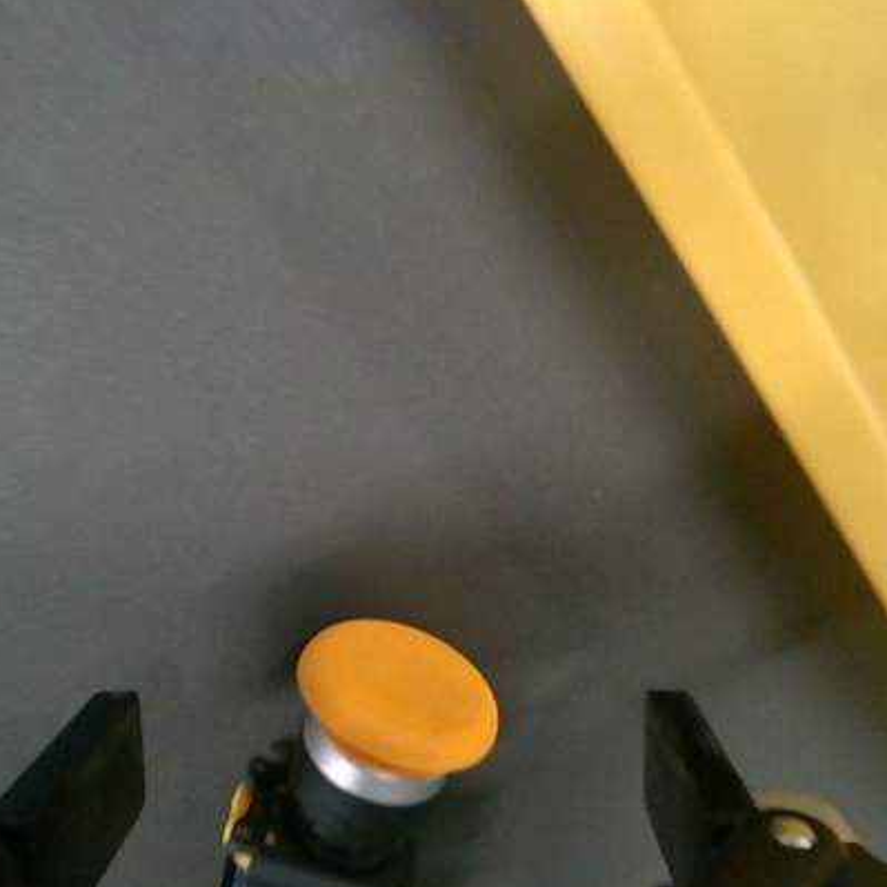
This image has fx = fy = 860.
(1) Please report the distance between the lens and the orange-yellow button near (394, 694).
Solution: 6.2 inches
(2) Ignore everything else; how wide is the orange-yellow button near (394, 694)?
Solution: 1.5 inches
